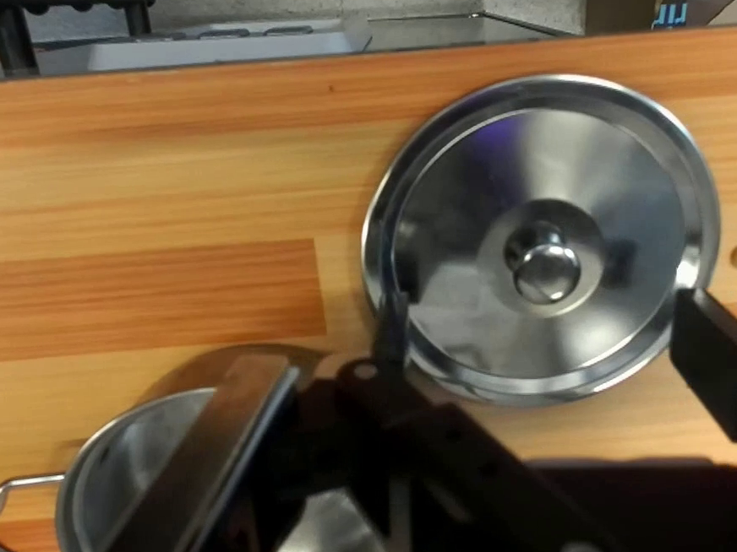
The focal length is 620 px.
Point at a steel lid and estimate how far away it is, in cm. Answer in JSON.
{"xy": [543, 195], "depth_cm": 16.1}
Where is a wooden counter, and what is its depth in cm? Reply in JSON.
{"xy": [113, 187], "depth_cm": 16.1}
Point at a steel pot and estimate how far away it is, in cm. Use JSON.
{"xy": [126, 445], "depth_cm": 16.7}
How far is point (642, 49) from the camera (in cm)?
15.2
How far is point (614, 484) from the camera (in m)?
0.090
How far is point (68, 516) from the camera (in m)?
0.163
